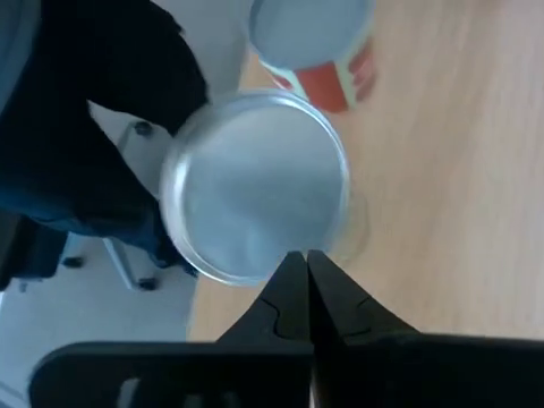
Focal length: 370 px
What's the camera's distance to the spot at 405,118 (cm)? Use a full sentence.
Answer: The z-distance from the camera to the spot at 405,118 is 20cm.
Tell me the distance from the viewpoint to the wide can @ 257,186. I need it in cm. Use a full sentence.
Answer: The distance between the lens and the wide can @ 257,186 is 13cm.
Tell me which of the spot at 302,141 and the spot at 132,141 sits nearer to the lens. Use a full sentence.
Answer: Comparing the spot at 302,141 with the spot at 132,141, the nearer to the camera is the spot at 302,141.
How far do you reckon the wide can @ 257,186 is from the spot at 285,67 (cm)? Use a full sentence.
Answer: In the real scene, the wide can @ 257,186 and the spot at 285,67 are separated by 7cm, point to point.
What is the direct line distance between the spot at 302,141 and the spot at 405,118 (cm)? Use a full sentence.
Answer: The Euclidean distance from the spot at 302,141 to the spot at 405,118 measures 9cm.
